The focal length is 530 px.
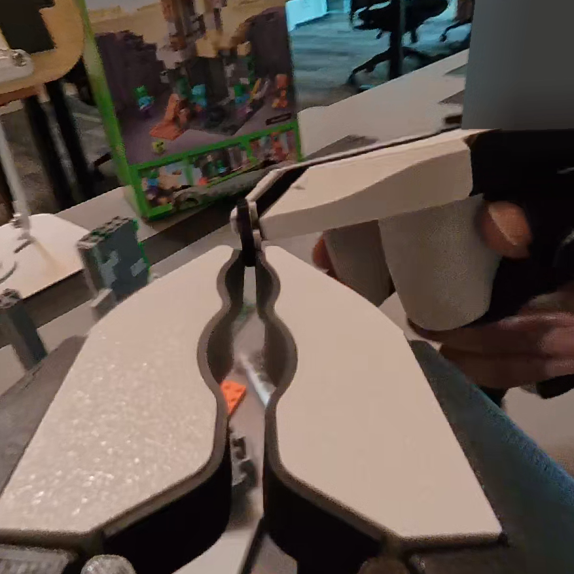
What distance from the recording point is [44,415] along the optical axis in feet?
0.249

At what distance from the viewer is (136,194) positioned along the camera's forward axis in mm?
514

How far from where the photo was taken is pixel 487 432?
79 mm

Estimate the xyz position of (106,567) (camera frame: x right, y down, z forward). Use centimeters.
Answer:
(-2.1, 3.1, 5.7)

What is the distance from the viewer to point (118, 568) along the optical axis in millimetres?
58

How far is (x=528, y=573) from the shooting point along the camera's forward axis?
0.202ft

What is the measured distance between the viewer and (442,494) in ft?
0.229

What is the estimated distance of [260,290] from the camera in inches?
4.66

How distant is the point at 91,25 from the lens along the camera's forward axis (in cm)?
44.1

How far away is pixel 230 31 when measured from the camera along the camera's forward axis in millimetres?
500

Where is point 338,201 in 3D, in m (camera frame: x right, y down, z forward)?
(0.012, -0.022, 0.136)
